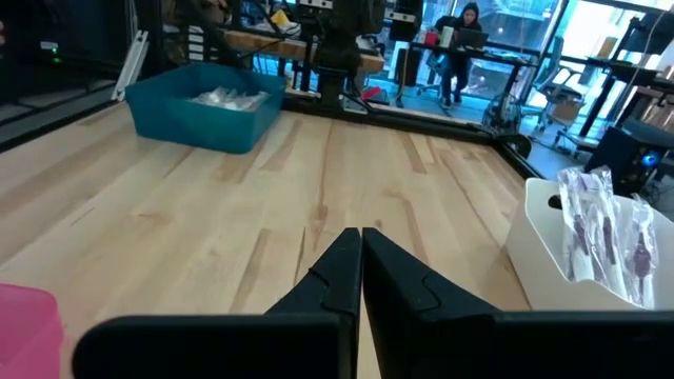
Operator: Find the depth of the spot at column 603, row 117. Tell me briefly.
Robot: Approximately 367 cm.
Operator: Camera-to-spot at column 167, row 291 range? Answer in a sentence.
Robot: Its depth is about 27 cm.
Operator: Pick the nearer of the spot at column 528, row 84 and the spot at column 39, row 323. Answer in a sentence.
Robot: The spot at column 39, row 323 is closer to the camera.
